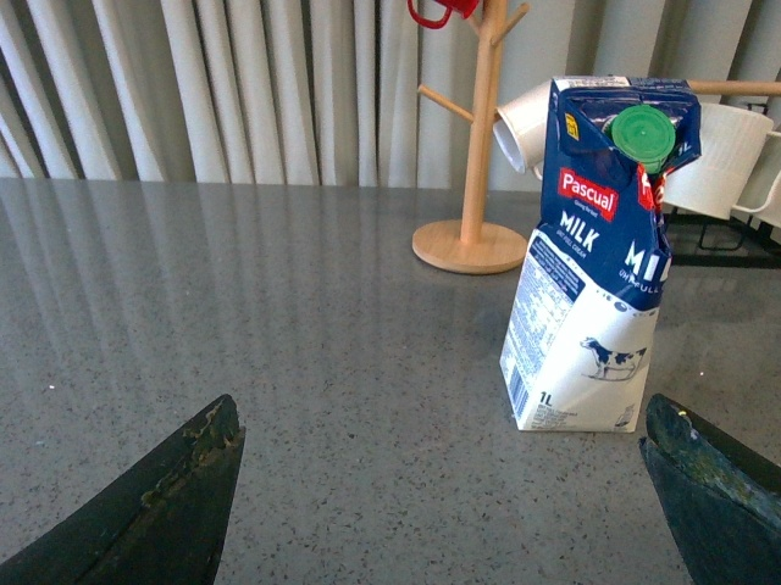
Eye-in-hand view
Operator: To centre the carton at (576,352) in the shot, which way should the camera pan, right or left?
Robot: Right.
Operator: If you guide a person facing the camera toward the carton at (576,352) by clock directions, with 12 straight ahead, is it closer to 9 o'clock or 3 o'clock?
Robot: 9 o'clock.
